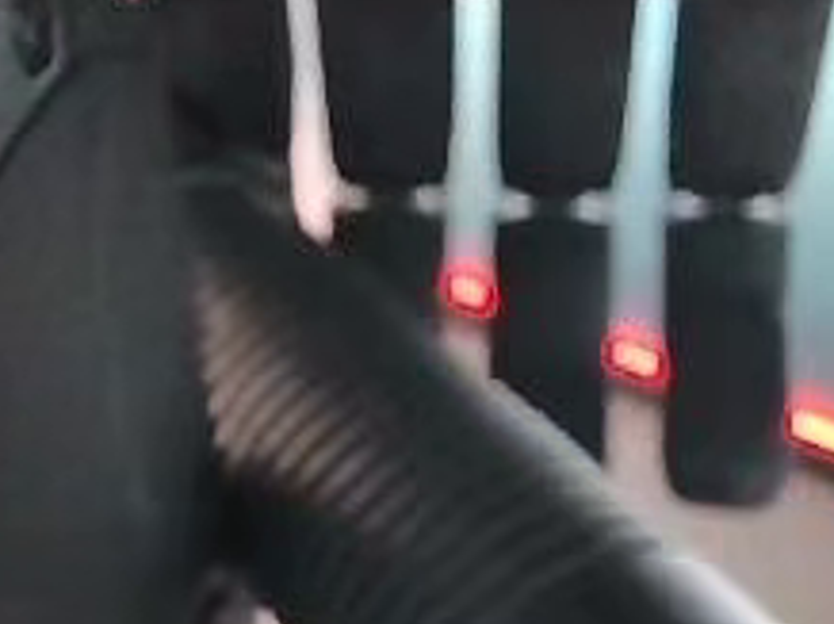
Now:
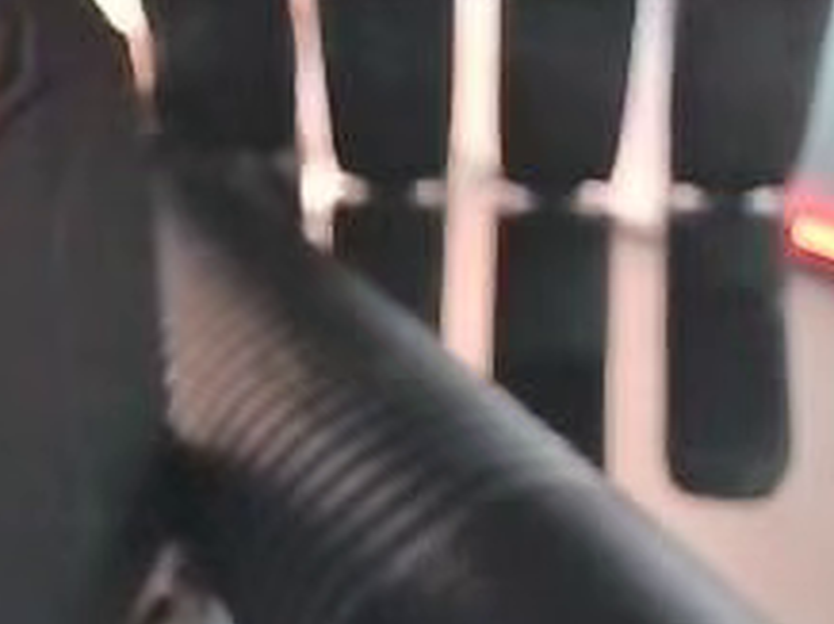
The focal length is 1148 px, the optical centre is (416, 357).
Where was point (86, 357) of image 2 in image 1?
moved
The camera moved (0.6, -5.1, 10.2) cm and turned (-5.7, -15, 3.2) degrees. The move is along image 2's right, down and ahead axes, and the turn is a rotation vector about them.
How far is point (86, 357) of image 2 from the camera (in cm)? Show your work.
Match in image 1: it moved, so can't triangulate
Depth by eye ≈ 7.7 cm
